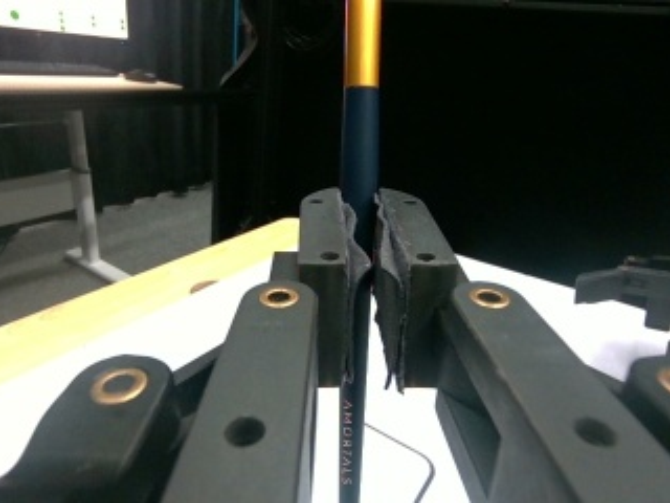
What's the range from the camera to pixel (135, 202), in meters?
2.367m
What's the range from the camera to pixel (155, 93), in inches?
42.2in
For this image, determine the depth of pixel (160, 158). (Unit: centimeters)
235.6cm
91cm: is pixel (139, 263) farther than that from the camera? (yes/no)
yes
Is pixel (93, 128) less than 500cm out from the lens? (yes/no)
yes
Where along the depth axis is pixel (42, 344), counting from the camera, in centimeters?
36.8cm
